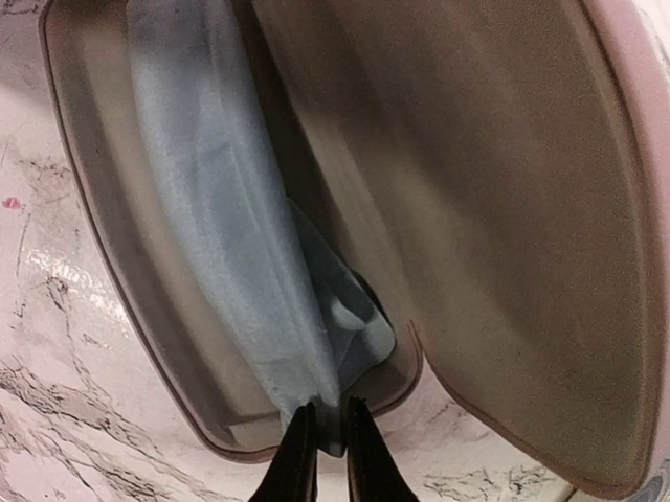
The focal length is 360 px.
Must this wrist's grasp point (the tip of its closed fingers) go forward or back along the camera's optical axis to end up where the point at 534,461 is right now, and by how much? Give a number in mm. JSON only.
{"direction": "forward", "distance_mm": 27}

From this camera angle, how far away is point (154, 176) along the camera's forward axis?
0.095 metres

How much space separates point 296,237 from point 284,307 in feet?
0.063

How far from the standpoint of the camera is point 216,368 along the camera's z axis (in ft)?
0.334

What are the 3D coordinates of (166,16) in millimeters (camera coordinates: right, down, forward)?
(-49, -71, 87)

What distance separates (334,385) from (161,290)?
0.057 metres

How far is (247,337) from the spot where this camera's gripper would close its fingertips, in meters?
0.036

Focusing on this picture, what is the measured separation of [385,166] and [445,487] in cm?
12.3

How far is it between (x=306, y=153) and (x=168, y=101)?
0.043 meters

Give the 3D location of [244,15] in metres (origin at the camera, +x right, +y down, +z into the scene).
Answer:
(-0.025, -0.072, 0.093)

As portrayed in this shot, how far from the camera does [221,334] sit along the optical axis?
0.331 feet

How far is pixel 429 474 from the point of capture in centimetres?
11.5

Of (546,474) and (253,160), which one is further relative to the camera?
(546,474)

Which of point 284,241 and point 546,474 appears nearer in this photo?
point 284,241

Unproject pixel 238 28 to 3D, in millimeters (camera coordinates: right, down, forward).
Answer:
(-26, -65, 91)

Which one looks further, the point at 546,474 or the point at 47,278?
the point at 546,474

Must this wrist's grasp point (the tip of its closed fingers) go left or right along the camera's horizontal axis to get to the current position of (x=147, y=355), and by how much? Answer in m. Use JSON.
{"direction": "left", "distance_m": 0.058}

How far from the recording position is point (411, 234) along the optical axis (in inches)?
3.46

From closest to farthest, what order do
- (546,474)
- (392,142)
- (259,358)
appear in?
(392,142) → (259,358) → (546,474)

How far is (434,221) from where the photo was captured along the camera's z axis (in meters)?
0.077

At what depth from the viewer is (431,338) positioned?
102 mm

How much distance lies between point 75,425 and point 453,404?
0.137m

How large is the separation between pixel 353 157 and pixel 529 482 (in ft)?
0.516

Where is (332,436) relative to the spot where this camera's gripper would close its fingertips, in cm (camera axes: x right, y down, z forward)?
(0.0, 0.0, -0.4)

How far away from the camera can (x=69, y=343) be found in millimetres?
98

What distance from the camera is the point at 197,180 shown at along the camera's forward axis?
0.307ft

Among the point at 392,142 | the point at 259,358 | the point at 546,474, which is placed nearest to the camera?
the point at 392,142
